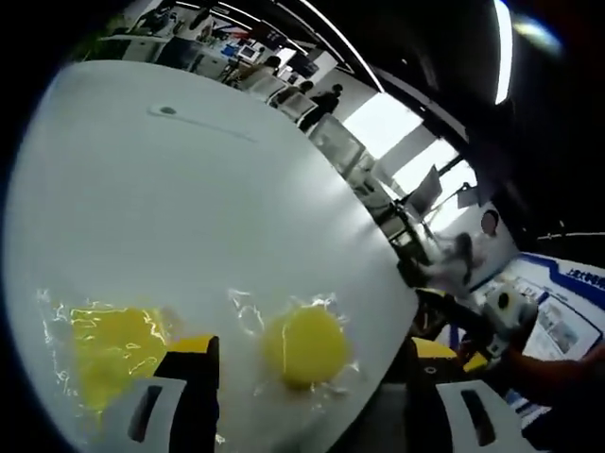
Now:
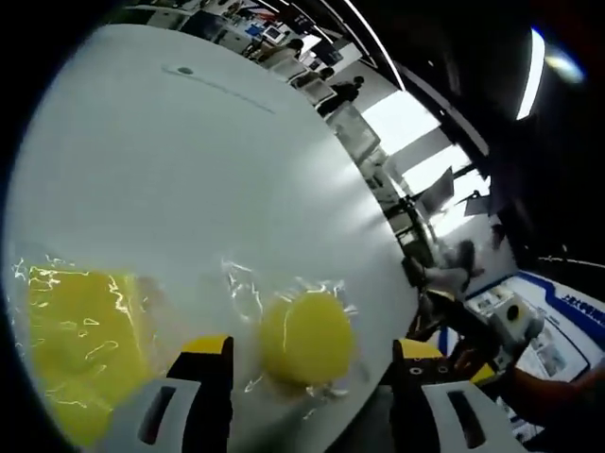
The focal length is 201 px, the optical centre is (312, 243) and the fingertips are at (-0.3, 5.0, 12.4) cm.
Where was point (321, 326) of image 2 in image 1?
[314, 334]
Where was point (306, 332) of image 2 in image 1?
[302, 342]
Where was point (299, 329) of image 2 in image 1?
[295, 340]
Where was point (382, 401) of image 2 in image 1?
[390, 399]
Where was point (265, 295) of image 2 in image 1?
[265, 314]
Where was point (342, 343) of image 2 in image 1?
[334, 348]
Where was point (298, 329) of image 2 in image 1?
[295, 340]
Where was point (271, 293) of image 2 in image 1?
[271, 311]
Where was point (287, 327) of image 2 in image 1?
[286, 338]
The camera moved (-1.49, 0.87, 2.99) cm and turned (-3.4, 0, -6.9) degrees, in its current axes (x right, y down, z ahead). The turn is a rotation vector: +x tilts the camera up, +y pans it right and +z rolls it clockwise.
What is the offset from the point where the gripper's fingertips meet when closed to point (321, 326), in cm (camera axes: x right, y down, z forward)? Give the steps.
Same point in image 1: (314, 334)
Lens distortion: too large to triangulate
Estimated depth ≈ 14.8 cm
Right of the camera ≈ 0.7 cm
Down from the camera ≈ 6.5 cm
From the fingertips = (right, down, depth) - fingertips = (0.7, 6.5, 14.8) - (-0.3, 5.0, 12.4) = (1.0, 1.5, 2.4) cm
If I closed now, would that point be between the fingertips? no
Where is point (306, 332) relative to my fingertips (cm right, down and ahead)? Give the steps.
Same point in image 1: (302, 342)
Lens distortion: too large to triangulate
Estimated depth ≈ 13.7 cm
Right of the camera ≈ -0.5 cm
Down from the camera ≈ 6.5 cm
From the fingertips = (right, down, depth) - fingertips = (-0.5, 6.5, 13.7) - (-0.3, 5.0, 12.4) = (-0.2, 1.5, 1.3) cm
If I closed now, would that point be between the fingertips? maybe
